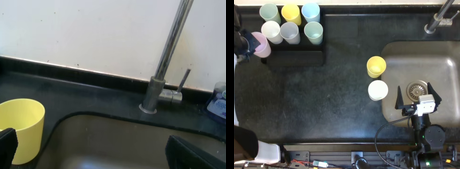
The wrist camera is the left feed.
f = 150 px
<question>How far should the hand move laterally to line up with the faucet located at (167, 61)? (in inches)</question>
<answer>right: 6.6 in</answer>
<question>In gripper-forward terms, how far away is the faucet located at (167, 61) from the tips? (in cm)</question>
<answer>26.7 cm</answer>
